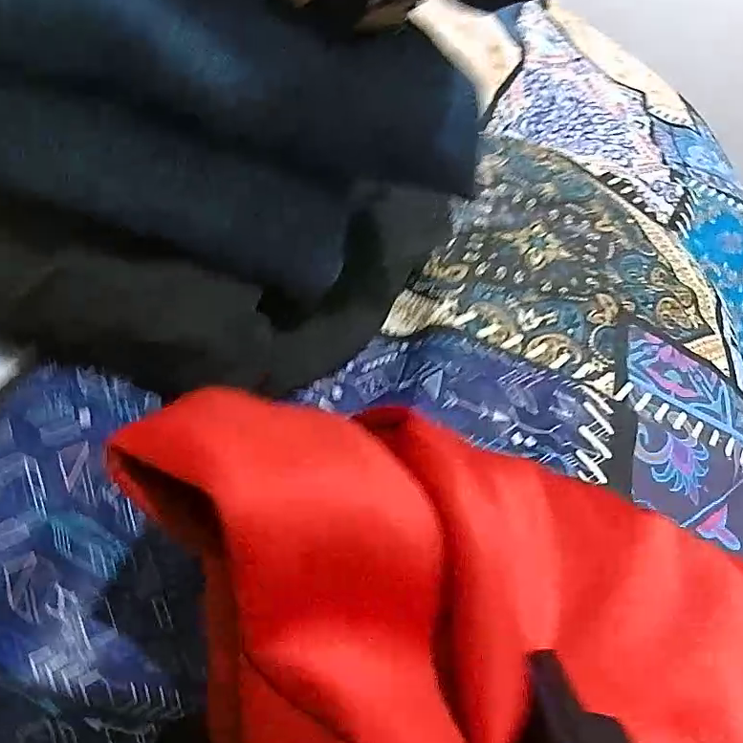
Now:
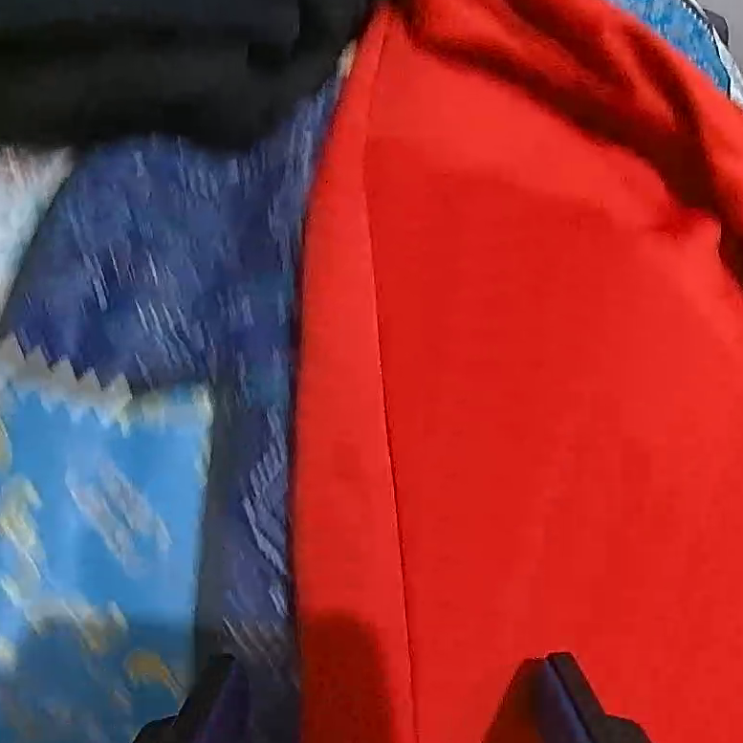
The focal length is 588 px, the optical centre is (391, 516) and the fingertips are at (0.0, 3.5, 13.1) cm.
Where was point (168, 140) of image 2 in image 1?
[134, 392]
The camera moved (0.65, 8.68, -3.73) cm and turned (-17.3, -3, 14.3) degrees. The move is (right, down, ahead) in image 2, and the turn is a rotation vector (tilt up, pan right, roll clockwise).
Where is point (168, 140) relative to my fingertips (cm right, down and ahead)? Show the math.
Same point in image 1: (134, 392)
Lens distortion: too large to triangulate
Depth by eye ≈ 19.8 cm
Right of the camera ≈ -9.5 cm
Down from the camera ≈ -15.9 cm
From the fingertips = (right, down, depth) - fingertips = (-9.5, -15.9, 19.8) - (0.0, 3.5, 13.1) = (-9.5, -19.4, 6.7) cm
Between the fingers? no
